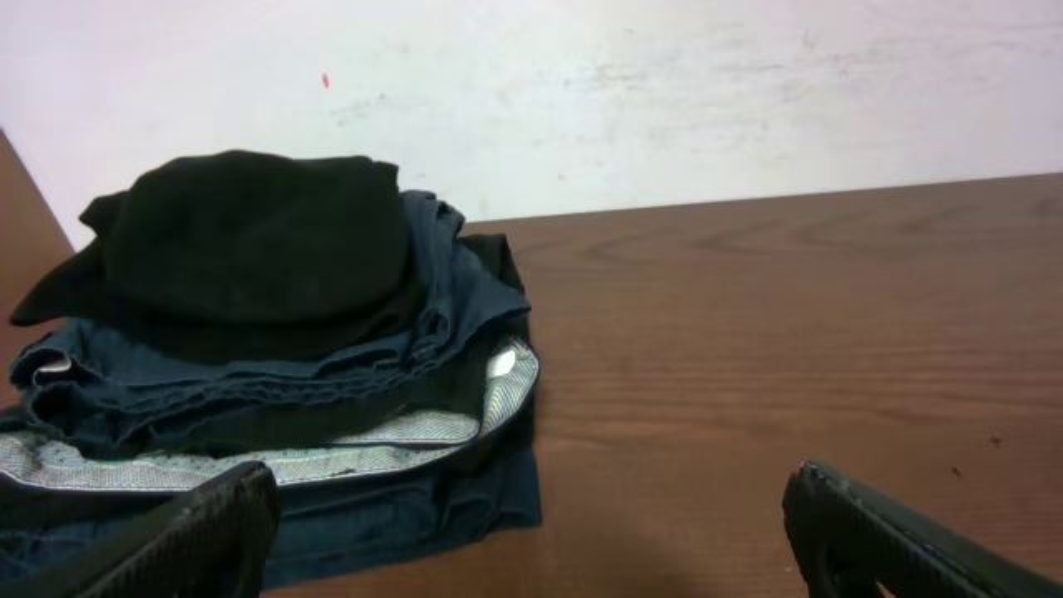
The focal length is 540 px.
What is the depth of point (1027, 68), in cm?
53.3
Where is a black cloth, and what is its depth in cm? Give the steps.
Pixel: (304, 258)
Edges: (63, 263), (408, 250)
Apparent size = √((408 − 63)² + (263 − 250)²) = 345 px
True size ≈ 18.3 cm
Depth = focal length × true size ÷ apparent size = 540 × 18.3 ÷ 345 = 28.6 cm
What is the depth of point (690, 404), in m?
0.341
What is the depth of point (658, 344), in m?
0.397
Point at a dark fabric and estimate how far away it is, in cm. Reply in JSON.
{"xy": [75, 291], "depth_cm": 27.5}
